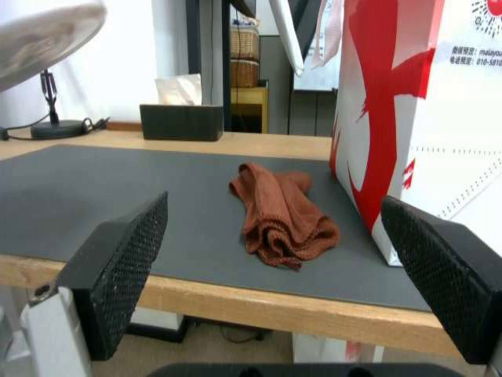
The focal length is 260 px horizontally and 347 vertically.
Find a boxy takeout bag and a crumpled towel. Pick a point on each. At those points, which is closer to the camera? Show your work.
Boxy takeout bag: pixel (418, 120), depth ~ 23.4 cm
Crumpled towel: pixel (282, 214), depth ~ 28.5 cm
Compare the depths: 23.4 < 28.5
Closer: boxy takeout bag
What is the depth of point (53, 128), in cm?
78.0
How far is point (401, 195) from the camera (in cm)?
25.6
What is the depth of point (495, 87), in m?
0.229
